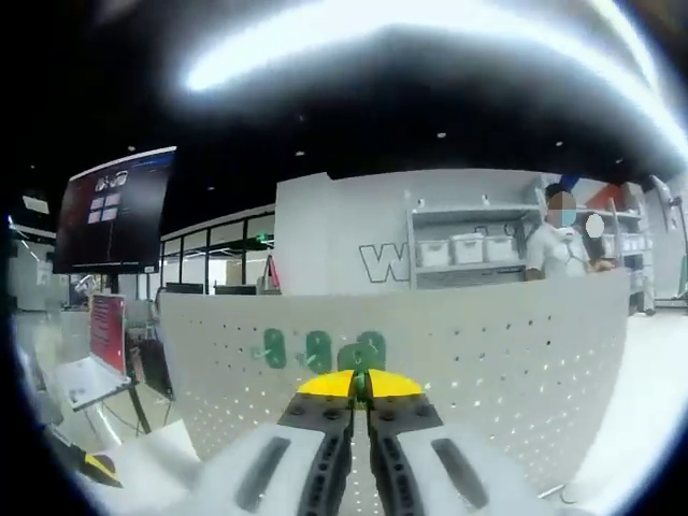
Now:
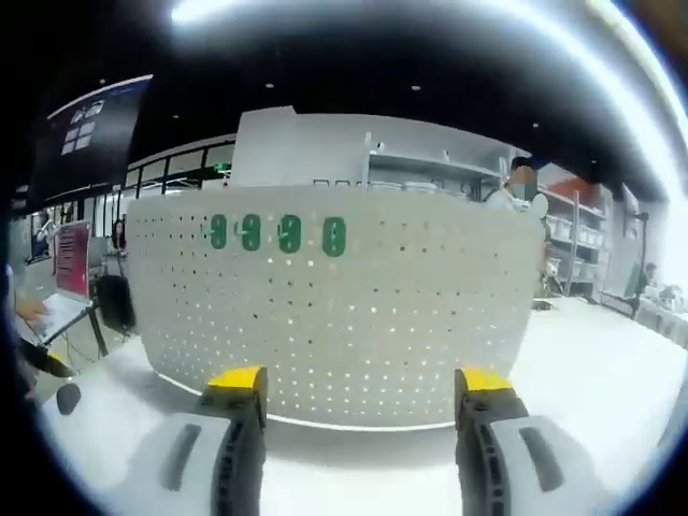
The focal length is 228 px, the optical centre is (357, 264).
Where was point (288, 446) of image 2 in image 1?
out of view
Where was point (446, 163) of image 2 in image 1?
[486, 209]
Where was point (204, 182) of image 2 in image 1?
[248, 252]
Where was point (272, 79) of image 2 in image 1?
[301, 146]
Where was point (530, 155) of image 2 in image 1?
[560, 177]
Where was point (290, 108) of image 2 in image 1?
[324, 174]
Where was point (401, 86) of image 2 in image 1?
[426, 136]
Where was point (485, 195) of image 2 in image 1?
[528, 231]
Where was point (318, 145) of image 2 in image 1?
[358, 210]
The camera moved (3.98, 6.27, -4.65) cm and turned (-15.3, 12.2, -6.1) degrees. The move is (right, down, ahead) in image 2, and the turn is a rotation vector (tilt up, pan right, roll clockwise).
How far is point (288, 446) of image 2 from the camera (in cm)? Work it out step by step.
Match in image 1: out of view, so can't triangulate
Estimated depth ≈ 25.6 cm
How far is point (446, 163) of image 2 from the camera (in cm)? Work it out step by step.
Match in image 1: (486, 209)
Lens distortion: too large to triangulate
Estimated depth ≈ 204.5 cm
